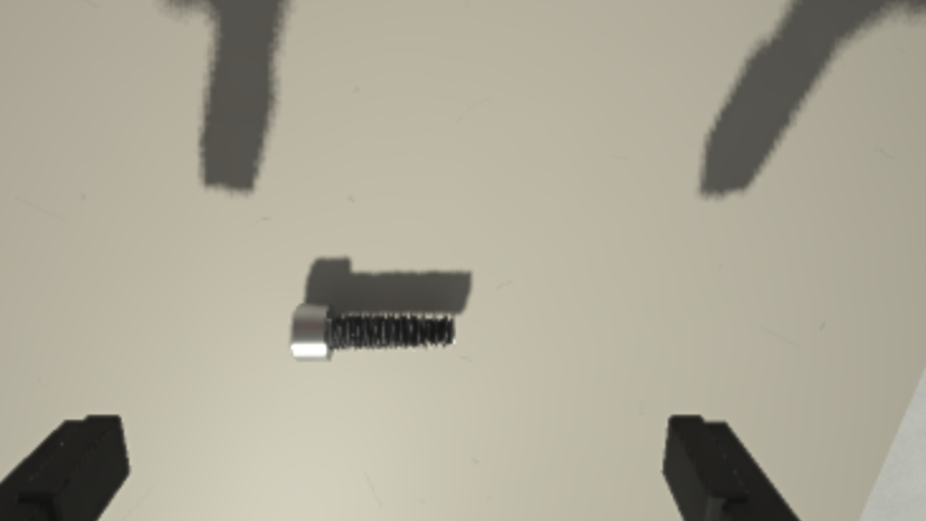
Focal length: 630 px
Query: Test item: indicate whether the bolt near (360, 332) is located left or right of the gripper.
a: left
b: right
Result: a
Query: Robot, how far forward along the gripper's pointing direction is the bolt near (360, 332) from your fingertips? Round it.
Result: 3 centimetres
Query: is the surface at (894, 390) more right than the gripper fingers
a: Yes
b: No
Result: a
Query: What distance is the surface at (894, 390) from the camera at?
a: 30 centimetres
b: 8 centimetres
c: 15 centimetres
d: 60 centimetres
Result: c
